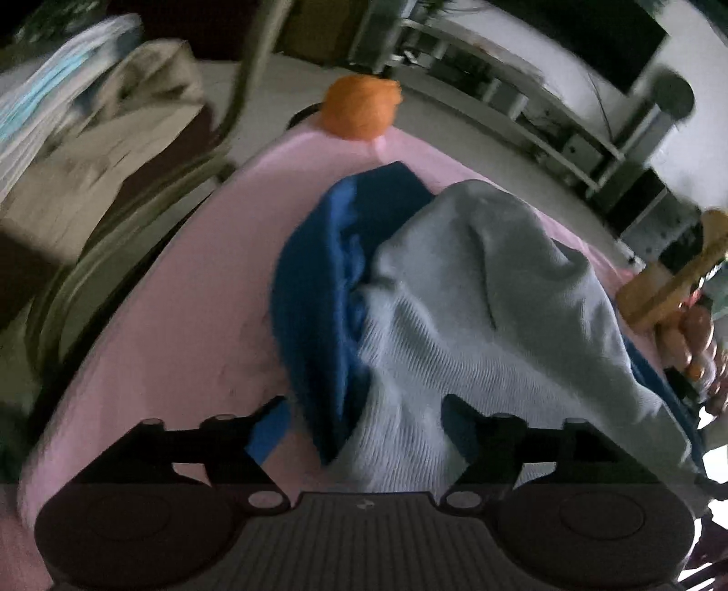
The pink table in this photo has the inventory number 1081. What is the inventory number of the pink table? The pink table's inventory number is 1081.
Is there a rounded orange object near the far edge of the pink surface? Yes, a rounded orange object sits near the far edge of the pink surface.
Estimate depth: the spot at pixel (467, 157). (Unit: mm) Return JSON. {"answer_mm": 1492}
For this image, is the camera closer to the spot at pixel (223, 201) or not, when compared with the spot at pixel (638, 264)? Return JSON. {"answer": true}
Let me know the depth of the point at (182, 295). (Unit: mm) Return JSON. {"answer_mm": 207}
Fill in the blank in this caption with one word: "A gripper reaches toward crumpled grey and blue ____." Fabric
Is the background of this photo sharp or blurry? The background is blurry.
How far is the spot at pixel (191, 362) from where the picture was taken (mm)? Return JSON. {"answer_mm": 187}
